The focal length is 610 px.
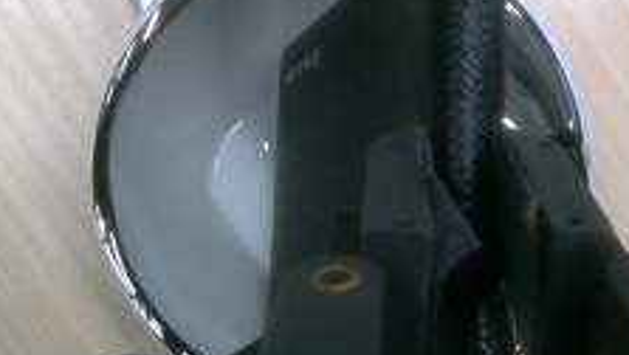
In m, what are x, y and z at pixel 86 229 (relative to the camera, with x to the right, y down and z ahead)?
(-0.075, 0.017, 0.219)

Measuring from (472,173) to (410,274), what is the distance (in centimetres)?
2.9

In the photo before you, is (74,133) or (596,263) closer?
(596,263)

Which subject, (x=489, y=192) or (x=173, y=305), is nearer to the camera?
(x=489, y=192)

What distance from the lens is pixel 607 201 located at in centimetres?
27.6

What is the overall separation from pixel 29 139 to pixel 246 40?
8.5cm

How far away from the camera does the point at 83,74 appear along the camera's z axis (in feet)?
0.734

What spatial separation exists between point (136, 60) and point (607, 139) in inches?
8.99

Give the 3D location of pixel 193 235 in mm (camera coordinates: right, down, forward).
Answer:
(-38, 18, 204)

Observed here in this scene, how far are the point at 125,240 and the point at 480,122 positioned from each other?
0.313ft

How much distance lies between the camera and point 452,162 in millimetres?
98

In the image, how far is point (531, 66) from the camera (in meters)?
0.138

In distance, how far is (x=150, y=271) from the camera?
0.541ft

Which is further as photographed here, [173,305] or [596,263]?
[173,305]

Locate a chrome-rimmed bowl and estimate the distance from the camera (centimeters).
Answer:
(176, 181), 20.1 centimeters

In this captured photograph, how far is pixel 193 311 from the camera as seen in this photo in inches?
6.85

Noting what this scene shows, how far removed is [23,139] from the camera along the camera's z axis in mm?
217

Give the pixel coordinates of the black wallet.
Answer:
[427, 108]

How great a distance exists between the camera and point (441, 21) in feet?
0.338
